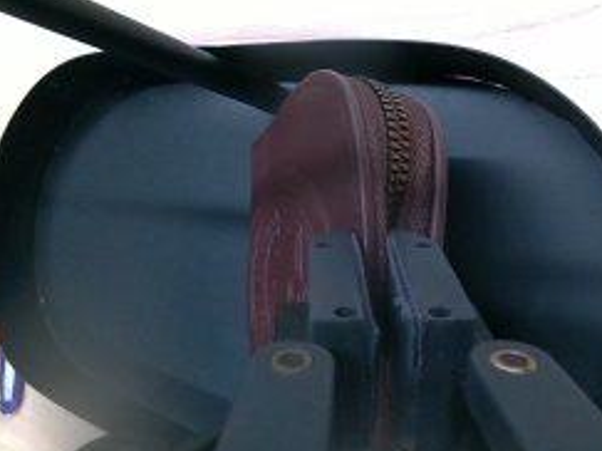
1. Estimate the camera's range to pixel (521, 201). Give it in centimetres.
The depth is 15.8cm.
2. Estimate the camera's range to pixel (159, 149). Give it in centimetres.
The depth is 25.2cm.
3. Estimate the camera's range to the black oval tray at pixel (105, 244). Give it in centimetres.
The depth is 27.0cm.
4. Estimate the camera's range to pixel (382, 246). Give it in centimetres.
The depth is 10.9cm.
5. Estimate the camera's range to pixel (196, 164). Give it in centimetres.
The depth is 23.8cm.
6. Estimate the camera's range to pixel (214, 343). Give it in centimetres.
The depth is 22.4cm.
